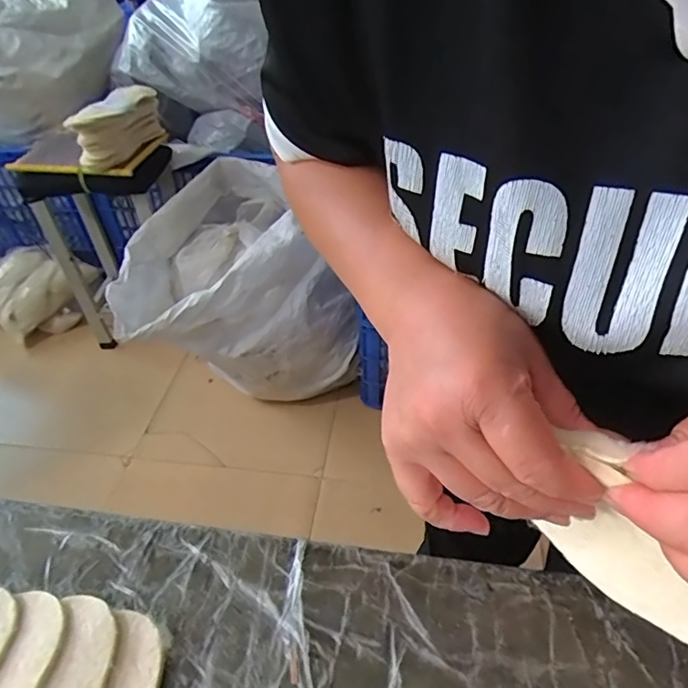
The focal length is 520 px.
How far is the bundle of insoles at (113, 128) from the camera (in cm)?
128.9
